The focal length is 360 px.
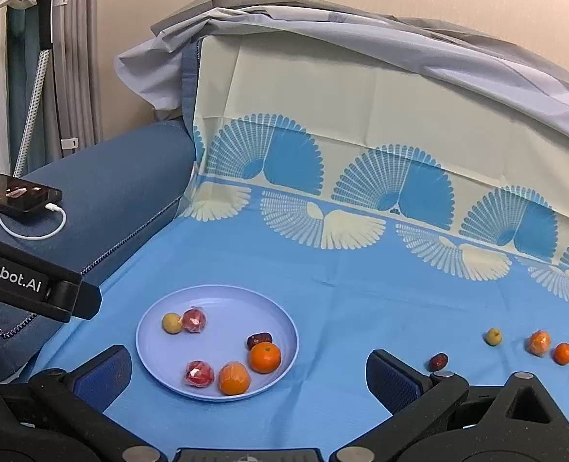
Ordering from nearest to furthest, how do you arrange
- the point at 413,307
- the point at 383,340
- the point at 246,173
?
the point at 383,340
the point at 413,307
the point at 246,173

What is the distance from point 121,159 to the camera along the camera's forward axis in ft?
2.00

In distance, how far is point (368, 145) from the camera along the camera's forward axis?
0.76 m

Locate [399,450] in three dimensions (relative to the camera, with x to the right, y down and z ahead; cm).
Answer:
(2.3, 4.0, 5.7)

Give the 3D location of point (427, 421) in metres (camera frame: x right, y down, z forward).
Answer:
(0.032, 0.040, 0.066)

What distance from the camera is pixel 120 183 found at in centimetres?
56.5

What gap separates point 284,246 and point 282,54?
1.405ft

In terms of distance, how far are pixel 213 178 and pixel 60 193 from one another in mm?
424

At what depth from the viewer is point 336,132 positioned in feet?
2.51

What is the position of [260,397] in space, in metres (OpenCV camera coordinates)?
(-0.024, 0.182, 0.370)

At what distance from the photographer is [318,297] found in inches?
21.90

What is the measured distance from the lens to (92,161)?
1.867ft

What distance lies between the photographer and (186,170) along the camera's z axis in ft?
2.55

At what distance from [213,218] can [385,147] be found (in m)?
0.40

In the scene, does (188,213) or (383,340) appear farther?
(188,213)

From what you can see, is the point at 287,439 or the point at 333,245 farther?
the point at 333,245

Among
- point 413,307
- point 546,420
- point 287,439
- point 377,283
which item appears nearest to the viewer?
point 546,420

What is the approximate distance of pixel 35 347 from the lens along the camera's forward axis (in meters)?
0.35

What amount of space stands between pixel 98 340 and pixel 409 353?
416 millimetres

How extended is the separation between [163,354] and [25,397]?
14.32 inches

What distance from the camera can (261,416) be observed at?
34.8cm

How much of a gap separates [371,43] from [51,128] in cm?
86.0
